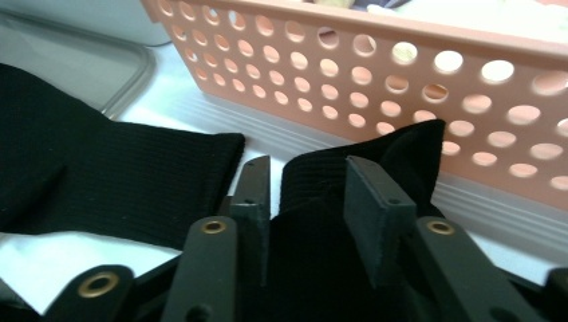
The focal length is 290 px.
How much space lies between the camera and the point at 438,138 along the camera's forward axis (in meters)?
0.11

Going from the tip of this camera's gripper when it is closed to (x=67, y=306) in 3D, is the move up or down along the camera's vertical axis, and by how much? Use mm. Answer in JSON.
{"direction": "down", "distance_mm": 17}

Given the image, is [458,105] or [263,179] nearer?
[263,179]

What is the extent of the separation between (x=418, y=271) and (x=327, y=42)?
0.304 ft

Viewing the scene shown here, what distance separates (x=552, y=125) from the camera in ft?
0.33

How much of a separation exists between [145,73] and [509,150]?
23.8cm

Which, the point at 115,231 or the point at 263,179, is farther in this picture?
the point at 115,231

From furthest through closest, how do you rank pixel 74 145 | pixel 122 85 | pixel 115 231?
pixel 122 85, pixel 74 145, pixel 115 231

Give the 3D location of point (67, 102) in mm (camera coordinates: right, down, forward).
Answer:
(-162, -45, 217)

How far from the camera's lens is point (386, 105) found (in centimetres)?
13.1

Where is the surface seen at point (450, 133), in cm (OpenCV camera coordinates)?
(7.1, -1.2, 12.1)

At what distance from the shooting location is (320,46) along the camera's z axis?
0.395 ft

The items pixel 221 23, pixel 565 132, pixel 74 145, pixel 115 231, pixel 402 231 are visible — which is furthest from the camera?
pixel 74 145

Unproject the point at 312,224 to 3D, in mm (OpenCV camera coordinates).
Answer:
(11, 23, 109)

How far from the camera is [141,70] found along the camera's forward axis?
9.08 inches

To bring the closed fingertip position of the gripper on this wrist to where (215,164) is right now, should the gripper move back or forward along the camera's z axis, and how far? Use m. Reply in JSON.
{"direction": "forward", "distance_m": 0.060}

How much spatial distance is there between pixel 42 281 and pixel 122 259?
4.3 cm

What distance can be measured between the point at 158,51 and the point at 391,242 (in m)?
0.25

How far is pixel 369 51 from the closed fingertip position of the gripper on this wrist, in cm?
5.7

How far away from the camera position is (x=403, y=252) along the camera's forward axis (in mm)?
72

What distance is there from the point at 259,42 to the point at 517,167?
0.417 feet

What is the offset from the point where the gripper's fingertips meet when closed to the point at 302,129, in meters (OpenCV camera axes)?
(0.003, -0.029, 0.071)

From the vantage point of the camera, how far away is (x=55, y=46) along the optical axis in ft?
0.89

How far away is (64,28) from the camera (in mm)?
283

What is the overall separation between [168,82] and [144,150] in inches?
2.70

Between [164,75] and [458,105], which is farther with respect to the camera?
[164,75]

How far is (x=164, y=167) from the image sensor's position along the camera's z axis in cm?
17.6
